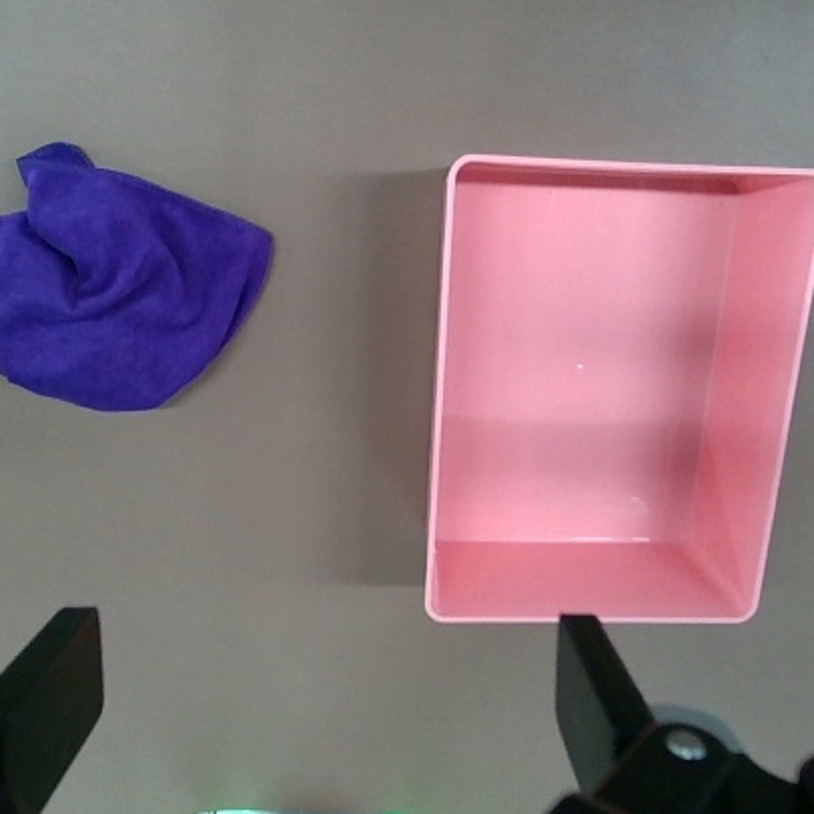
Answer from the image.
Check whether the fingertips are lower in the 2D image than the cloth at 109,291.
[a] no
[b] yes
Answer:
b
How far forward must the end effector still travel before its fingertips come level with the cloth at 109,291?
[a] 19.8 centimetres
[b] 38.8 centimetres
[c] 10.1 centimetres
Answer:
b
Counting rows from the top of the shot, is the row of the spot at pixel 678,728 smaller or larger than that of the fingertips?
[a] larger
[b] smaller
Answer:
a
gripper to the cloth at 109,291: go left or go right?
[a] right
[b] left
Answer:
b
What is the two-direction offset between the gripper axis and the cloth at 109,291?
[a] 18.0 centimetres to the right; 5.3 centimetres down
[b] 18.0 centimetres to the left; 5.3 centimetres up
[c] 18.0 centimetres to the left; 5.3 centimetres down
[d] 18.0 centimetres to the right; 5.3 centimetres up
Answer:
b
